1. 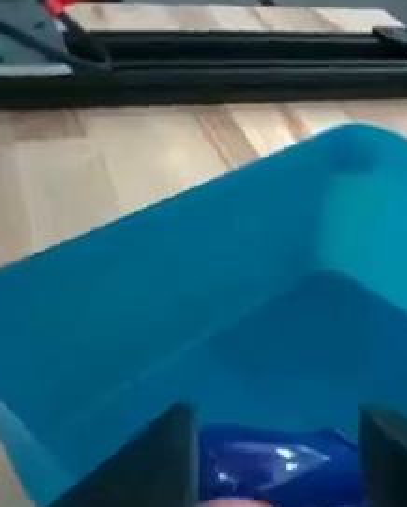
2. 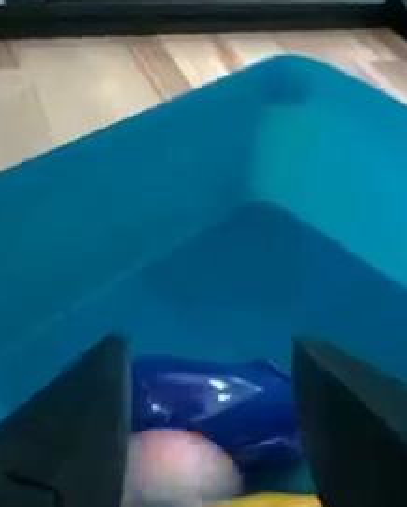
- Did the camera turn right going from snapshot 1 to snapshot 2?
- Yes.
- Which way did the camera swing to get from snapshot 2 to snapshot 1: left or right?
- Left.
